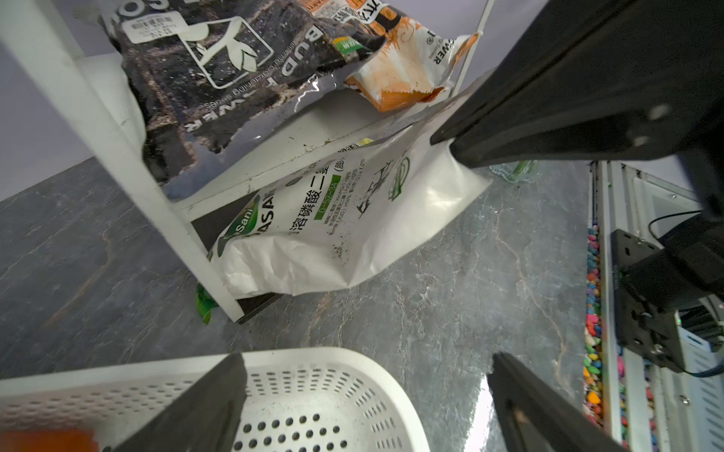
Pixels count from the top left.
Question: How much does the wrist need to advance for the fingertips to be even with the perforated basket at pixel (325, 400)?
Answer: 3 in in the pointing direction.

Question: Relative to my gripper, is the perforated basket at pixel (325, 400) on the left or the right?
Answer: Left!

